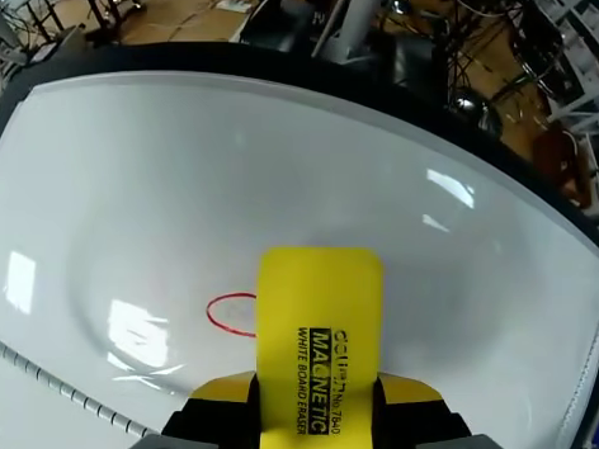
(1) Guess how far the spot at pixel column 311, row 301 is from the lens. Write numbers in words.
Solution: four inches
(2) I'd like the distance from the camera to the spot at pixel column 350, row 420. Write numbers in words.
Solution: three inches
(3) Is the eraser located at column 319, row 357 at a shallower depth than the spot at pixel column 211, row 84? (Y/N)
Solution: Y
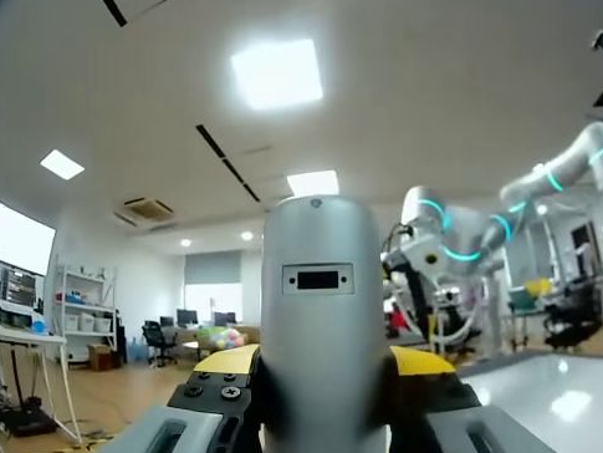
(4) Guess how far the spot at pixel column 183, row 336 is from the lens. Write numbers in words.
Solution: one hundred sixty-six inches
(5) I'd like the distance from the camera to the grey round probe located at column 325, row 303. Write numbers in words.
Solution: three inches
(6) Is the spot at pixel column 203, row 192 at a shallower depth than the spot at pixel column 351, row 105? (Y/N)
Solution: N
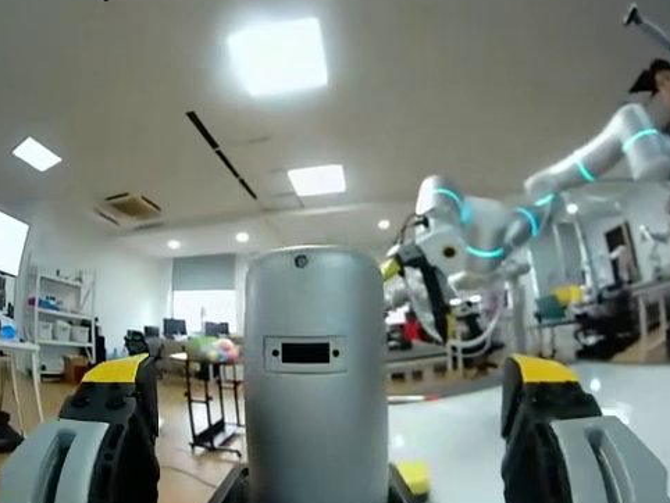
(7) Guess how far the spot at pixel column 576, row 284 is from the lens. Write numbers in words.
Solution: one hundred forty-six inches
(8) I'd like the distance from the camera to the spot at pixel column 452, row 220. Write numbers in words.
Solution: twenty-one inches
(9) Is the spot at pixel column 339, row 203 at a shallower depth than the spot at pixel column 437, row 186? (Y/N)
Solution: N
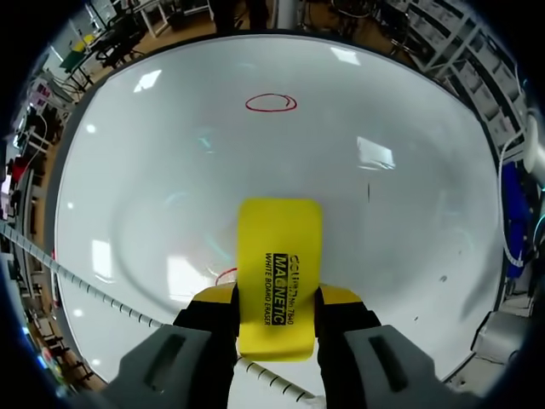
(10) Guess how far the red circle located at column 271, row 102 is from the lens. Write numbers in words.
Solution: six inches
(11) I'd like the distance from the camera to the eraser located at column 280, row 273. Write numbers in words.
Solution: four inches
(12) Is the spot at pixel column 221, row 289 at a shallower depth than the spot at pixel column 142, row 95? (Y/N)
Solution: Y
